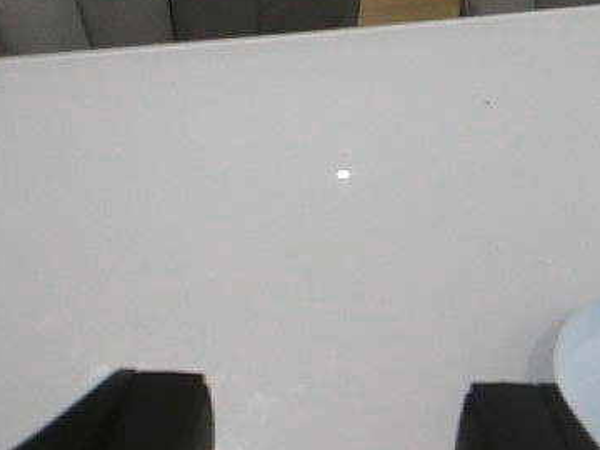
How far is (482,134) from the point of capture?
76.5 centimetres

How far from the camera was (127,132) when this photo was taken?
0.794 meters

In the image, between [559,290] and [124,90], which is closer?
[559,290]

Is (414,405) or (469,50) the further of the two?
(469,50)

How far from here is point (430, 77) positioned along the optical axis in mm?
849

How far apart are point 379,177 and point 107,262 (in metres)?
0.242

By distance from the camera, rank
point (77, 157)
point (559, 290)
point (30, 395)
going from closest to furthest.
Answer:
point (30, 395) < point (559, 290) < point (77, 157)

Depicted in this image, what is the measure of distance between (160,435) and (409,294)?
0.516 metres

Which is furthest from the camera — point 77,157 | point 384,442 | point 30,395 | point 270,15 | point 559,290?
point 270,15

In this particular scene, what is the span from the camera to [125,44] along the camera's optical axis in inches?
45.89

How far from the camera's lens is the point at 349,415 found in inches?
20.66

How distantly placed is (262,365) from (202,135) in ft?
0.967

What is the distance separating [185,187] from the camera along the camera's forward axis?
2.368 feet

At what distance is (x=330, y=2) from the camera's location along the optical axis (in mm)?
1108

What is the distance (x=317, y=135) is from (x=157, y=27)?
1.641 feet

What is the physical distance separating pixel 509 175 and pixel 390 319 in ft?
0.674

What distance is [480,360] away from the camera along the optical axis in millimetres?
554

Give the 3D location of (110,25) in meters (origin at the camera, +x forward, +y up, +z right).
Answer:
(1.147, 0.273, -0.258)

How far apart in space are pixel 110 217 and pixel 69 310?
0.355 ft

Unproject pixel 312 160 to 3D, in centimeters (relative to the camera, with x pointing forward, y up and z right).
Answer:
(74.4, 5.8, 1.2)

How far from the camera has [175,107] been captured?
82.5cm

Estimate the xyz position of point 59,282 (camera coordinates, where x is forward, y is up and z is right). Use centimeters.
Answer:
(63.6, -4.4, -18.4)
